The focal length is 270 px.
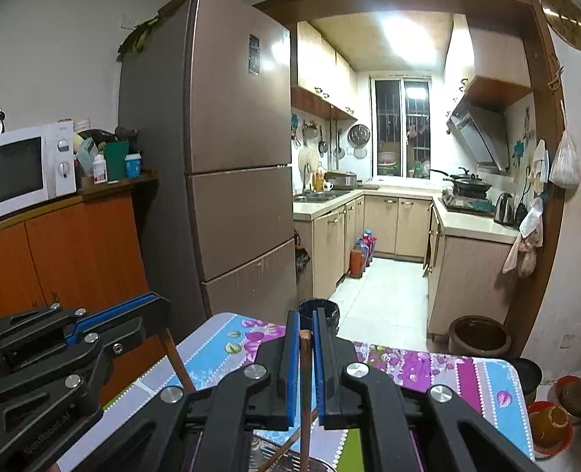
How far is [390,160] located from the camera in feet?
10.438

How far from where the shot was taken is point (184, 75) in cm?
68.6

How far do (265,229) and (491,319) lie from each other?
137.7cm

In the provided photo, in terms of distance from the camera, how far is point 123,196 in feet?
2.574

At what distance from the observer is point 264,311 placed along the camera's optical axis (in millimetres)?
1138

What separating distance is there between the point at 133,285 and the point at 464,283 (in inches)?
64.98

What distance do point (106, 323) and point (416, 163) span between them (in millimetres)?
3527

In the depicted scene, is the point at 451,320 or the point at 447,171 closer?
the point at 451,320

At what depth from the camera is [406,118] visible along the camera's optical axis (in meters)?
2.936

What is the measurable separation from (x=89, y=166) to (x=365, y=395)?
0.950 m

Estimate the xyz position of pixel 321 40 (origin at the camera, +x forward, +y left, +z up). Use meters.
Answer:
(1.897, -0.238, 1.738)

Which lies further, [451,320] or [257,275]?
[451,320]

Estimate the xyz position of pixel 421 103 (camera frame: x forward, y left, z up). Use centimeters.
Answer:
(279.2, -159.7, 169.4)

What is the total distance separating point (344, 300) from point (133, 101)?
2.021m

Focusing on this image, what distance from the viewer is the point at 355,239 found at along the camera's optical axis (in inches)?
104.27

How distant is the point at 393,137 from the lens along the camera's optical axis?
3086 mm

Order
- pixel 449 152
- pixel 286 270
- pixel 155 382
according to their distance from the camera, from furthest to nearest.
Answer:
pixel 449 152 → pixel 286 270 → pixel 155 382

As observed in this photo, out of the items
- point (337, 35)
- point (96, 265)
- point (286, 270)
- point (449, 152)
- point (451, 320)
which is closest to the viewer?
point (96, 265)

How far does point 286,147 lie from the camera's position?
1143 millimetres

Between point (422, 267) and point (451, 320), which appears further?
point (422, 267)

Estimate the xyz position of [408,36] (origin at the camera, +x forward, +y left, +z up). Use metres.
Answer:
(1.720, -1.001, 1.809)

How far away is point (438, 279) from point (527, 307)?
58.6 cm

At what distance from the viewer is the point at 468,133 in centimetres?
187.6
